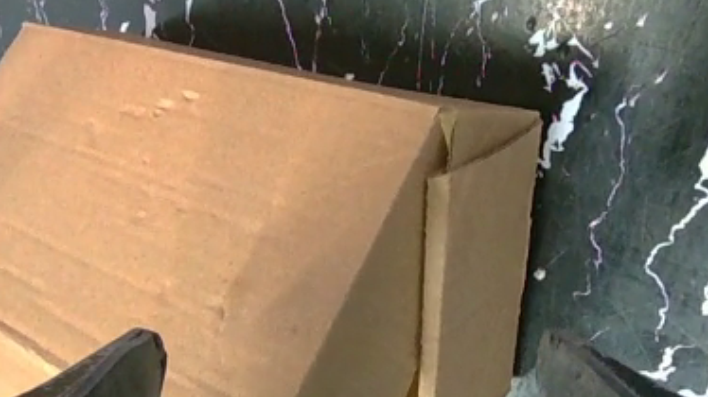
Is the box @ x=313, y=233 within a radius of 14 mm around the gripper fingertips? no
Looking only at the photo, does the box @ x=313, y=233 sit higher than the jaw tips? yes
